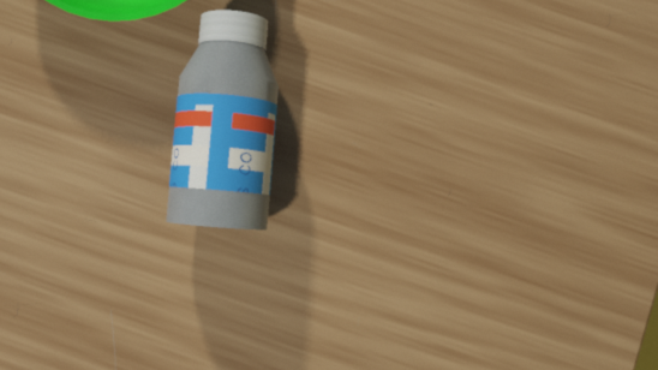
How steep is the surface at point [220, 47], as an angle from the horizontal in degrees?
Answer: 29 deg
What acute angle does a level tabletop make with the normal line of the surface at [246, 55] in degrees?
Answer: 54 deg
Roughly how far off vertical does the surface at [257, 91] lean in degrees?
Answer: 51 deg
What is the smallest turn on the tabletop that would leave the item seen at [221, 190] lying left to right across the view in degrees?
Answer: 86 deg
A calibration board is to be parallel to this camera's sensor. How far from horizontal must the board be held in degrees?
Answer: 5 deg
